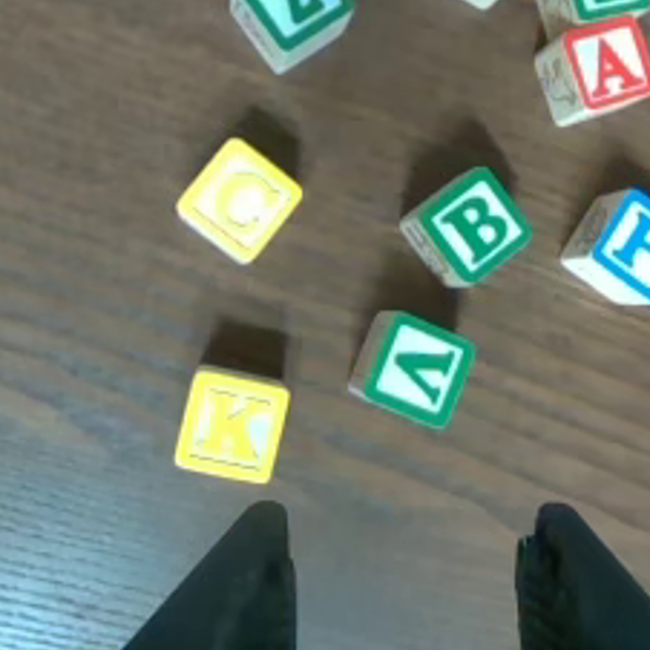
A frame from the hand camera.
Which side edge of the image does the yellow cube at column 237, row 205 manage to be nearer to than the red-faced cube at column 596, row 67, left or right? left
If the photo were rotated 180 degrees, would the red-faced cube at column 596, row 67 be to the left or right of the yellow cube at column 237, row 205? left
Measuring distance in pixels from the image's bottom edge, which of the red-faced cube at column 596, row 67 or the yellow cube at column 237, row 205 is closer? the yellow cube
